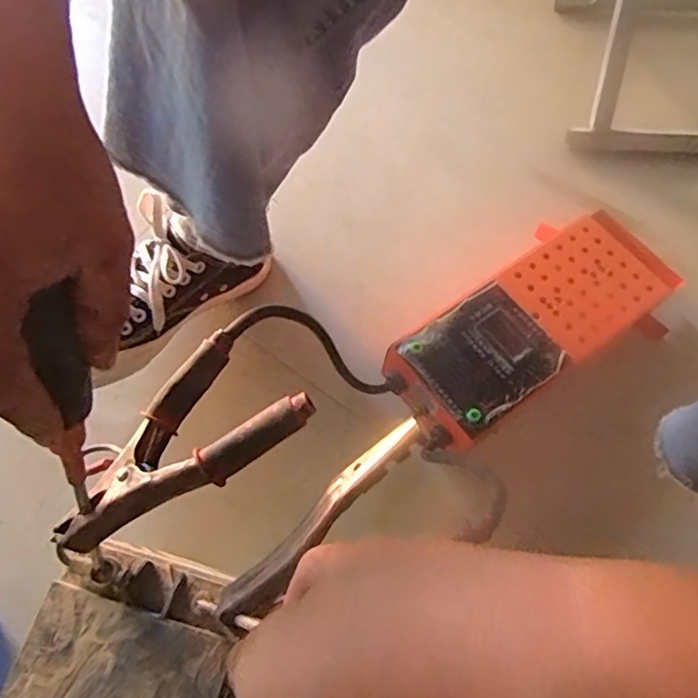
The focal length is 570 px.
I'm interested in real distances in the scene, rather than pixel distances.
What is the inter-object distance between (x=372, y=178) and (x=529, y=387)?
1.035 ft

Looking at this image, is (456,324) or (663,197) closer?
(456,324)

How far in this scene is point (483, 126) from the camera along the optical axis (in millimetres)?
693

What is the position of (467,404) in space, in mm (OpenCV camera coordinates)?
(96, 45, 462)

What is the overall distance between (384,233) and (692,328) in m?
0.33

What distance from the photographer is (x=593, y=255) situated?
1.770 ft

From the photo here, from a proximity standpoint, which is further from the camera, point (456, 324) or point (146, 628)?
point (456, 324)

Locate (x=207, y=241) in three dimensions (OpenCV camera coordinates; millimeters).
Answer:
(-88, -66, 355)

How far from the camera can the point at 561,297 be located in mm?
516

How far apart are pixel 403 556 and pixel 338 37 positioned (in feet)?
0.91

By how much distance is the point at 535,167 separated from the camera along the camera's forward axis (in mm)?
656

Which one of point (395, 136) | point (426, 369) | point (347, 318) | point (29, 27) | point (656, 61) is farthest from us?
point (656, 61)

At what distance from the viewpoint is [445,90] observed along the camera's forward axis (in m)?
0.71

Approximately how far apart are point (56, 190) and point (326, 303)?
429 millimetres

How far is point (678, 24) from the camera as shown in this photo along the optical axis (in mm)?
786

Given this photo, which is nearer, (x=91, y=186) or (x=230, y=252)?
(x=91, y=186)

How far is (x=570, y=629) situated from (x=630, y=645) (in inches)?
0.56

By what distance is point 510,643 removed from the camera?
0.448ft

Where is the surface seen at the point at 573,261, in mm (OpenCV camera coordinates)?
(210, -82, 536)

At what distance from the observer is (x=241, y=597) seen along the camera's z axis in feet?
0.90

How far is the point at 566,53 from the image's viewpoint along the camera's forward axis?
0.72 meters

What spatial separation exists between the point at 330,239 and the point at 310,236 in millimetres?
23

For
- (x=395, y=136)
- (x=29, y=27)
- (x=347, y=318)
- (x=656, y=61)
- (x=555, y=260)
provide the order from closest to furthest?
(x=29, y=27) < (x=555, y=260) < (x=347, y=318) < (x=395, y=136) < (x=656, y=61)
